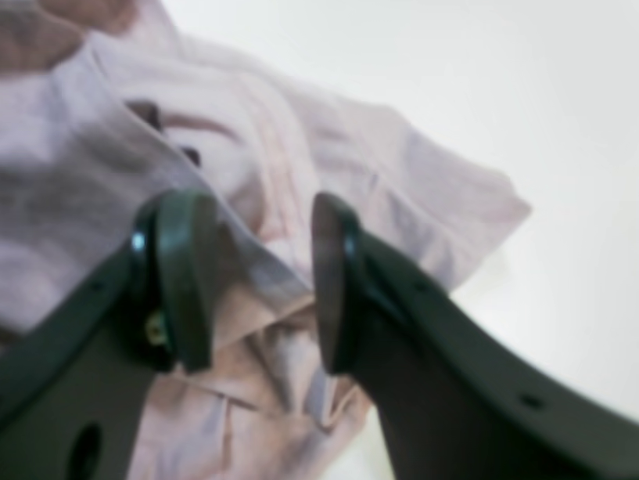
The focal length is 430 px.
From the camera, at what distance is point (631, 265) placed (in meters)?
0.213

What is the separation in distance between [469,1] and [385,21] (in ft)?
0.120

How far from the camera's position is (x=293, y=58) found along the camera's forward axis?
0.174 meters

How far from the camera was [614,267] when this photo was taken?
211mm

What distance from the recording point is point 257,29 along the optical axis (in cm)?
17.0

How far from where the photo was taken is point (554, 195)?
0.202m

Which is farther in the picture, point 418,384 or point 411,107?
point 411,107

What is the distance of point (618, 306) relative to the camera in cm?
21.3

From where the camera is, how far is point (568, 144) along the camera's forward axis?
0.202 m

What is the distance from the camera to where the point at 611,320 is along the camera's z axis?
21.3cm

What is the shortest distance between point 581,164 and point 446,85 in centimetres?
7.0

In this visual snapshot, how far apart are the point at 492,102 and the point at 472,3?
0.134 ft

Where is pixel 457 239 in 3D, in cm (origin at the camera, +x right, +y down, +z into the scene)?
(5.2, 0.0, 17.3)

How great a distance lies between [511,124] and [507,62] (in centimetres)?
2.6

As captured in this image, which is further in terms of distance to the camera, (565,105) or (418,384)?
(565,105)

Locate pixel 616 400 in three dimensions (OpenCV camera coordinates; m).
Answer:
(0.137, 0.075, 0.216)

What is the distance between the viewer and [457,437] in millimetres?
64

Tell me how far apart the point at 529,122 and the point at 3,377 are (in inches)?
8.12

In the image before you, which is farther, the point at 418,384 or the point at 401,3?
the point at 401,3

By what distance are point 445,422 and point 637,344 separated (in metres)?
0.198

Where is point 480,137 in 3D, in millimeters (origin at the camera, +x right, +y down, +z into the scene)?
(67, -43, 193)
